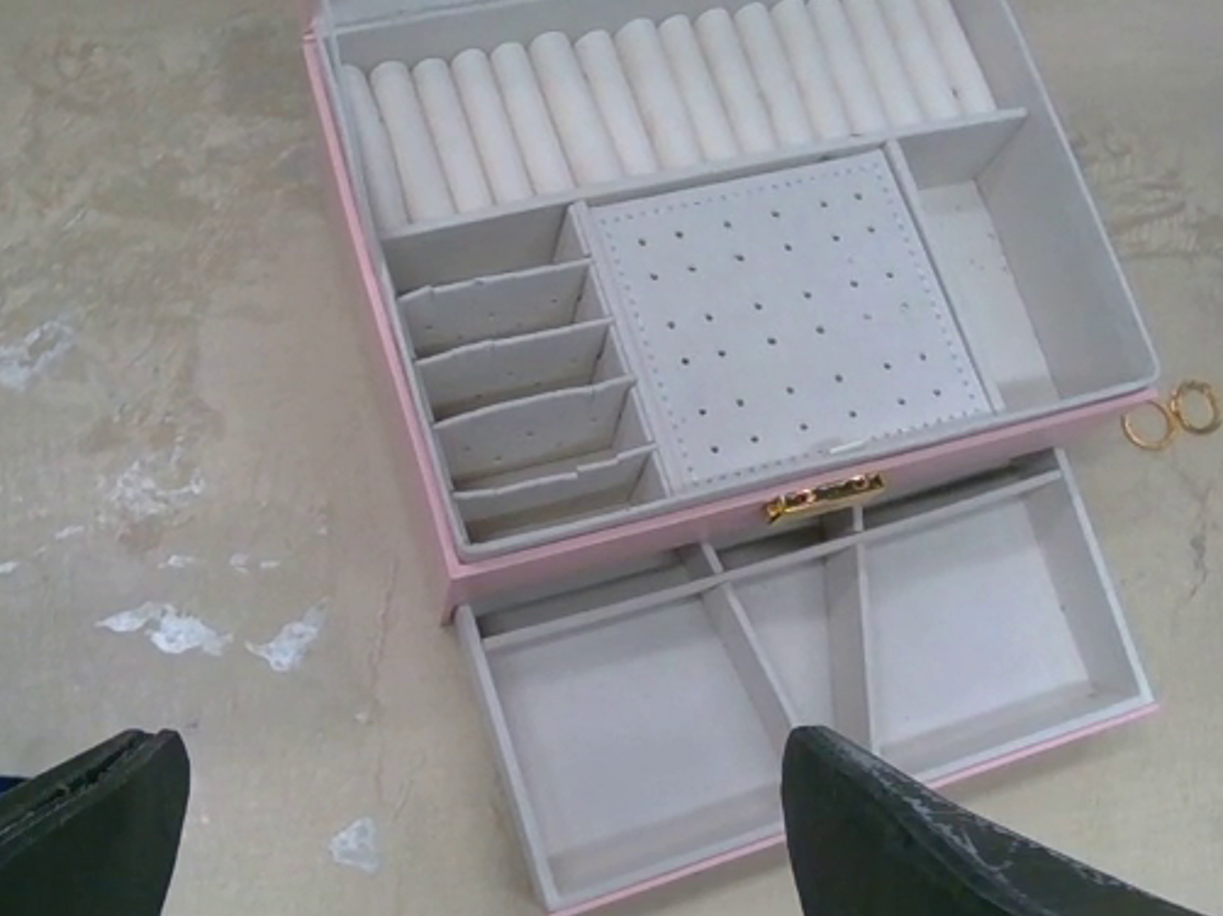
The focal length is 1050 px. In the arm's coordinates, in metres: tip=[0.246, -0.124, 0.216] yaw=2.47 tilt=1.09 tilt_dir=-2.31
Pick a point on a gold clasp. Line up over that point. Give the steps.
Gold clasp: at (839, 493)
Where the gripper would land: (435, 807)
Error right in the picture ~ 0.116 m
Error up in the picture ~ 0.089 m
Picture right, in the arm's axes = (cos(yaw), sin(yaw)) = (cos(2.47), sin(2.47)) = (-0.783, 0.622)
Picture up, in the arm's axes = (-sin(yaw), cos(yaw)) = (-0.622, -0.783)
Move = error right * picture right + error up * picture up = 0.116 * (-0.783, 0.622) + 0.089 * (-0.622, -0.783) = (-0.146, 0.002) m
New position = tip + move = (0.246, -0.124) + (-0.146, 0.002) = (0.100, -0.122) m
Length of the move = sqrt((-0.146)**2 + 0.002**2) = 0.146 m
Already lined up (within 0.02 m)? 0.146 >= 0.02, so no
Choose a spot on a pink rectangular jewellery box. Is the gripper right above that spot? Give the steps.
Pink rectangular jewellery box: at (751, 359)
Where the gripper would land: (435, 807)
Error right in the picture ~ 0.089 m
Error up in the picture ~ 0.128 m
Picture right, in the arm's axes = (cos(yaw), sin(yaw)) = (cos(2.47), sin(2.47)) = (-0.783, 0.622)
Picture up, in the arm's axes = (-sin(yaw), cos(yaw)) = (-0.622, -0.783)
Move = error right * picture right + error up * picture up = 0.089 * (-0.783, 0.622) + 0.128 * (-0.622, -0.783) = (-0.149, -0.045) m
New position = tip + move = (0.246, -0.124) + (-0.149, -0.045) = (0.097, -0.169) m
Length of the move = sqrt((-0.149)**2 + (-0.045)**2) = 0.156 m
Lined up (within 0.02 m)? 0.156 >= 0.02, so no
